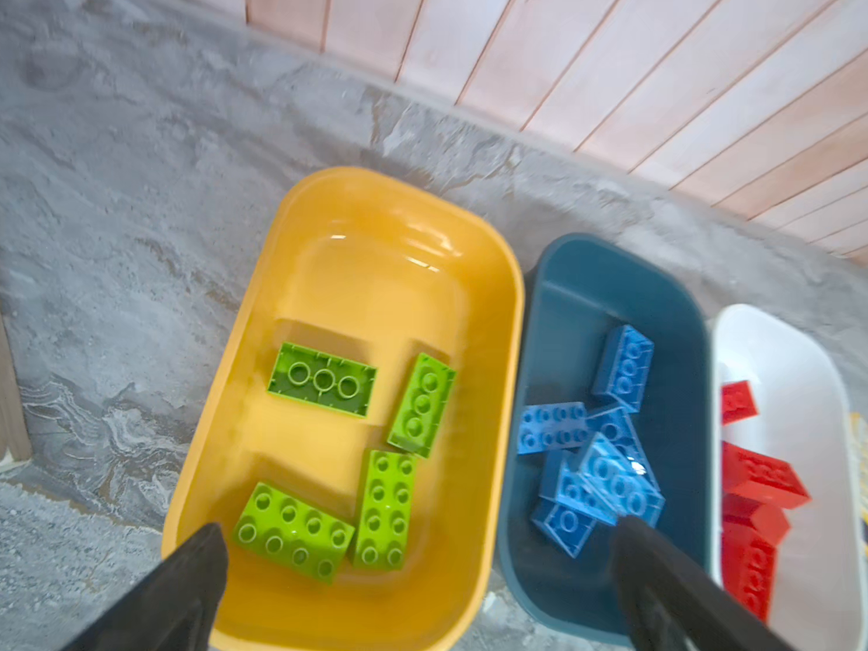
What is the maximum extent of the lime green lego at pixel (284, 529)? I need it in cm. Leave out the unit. 6.2
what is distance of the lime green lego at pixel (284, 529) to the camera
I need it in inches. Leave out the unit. 8.9
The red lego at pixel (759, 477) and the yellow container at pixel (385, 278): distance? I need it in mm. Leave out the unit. 338
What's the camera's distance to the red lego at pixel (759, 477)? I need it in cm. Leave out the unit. 31.8
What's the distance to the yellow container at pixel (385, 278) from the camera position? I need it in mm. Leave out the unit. 303
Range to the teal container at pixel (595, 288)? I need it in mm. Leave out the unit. 345
